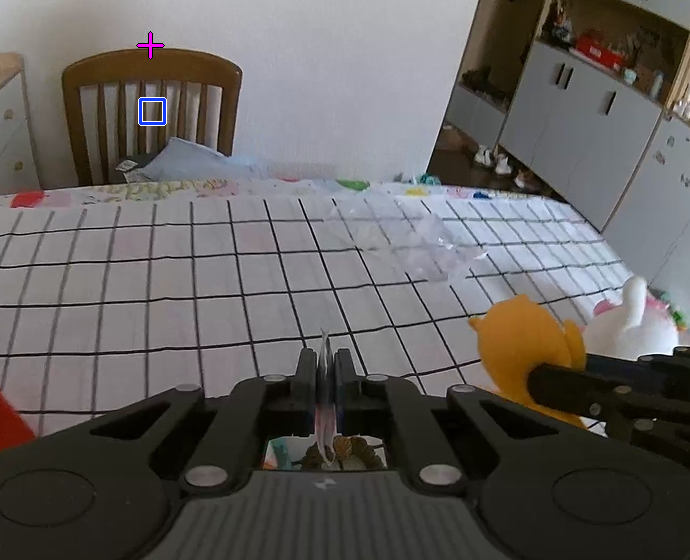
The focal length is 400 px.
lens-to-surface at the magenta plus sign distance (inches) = 30.4
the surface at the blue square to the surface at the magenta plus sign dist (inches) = 6.9
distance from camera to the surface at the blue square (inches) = 33.3
